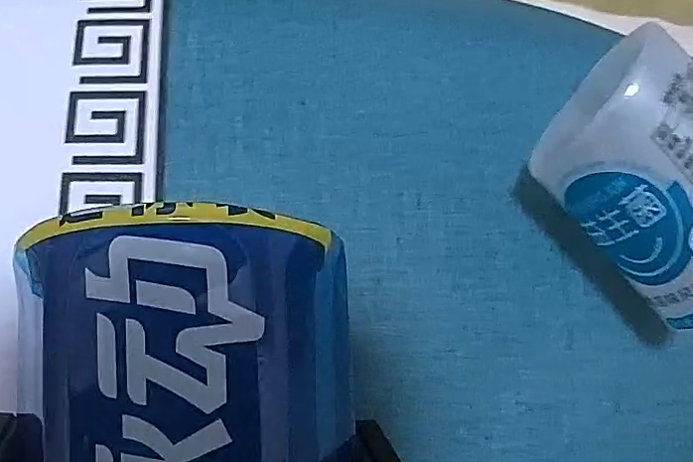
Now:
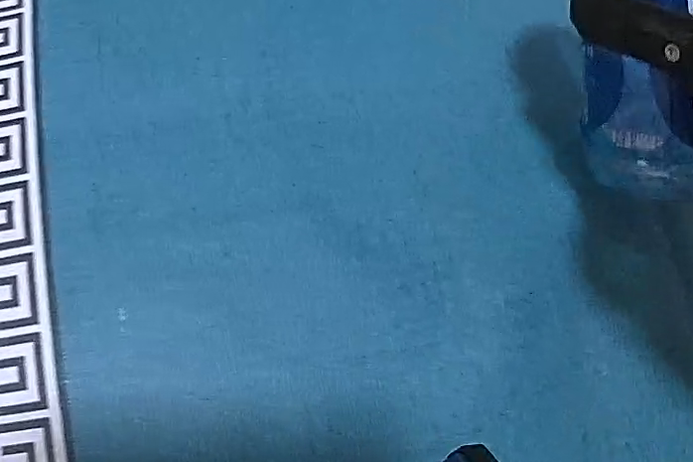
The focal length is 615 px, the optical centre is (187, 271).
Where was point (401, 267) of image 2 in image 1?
out of view
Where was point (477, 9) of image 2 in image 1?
[690, 404]
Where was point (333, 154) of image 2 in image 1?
out of view
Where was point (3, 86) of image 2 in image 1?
out of view
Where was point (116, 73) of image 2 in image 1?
out of view
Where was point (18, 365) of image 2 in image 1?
out of view
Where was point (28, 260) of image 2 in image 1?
out of view
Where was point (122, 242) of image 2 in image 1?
out of view
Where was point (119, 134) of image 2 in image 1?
out of view
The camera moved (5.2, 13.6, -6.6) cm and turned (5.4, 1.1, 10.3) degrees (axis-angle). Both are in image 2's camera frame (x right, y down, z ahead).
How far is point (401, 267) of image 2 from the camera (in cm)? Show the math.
Same point in image 1: out of view, so can't triangulate
Depth ≈ 17.9 cm
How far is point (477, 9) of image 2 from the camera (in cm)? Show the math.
Same point in image 1: (690, 404)
Lens distortion: too large to triangulate
Depth ≈ 21.6 cm
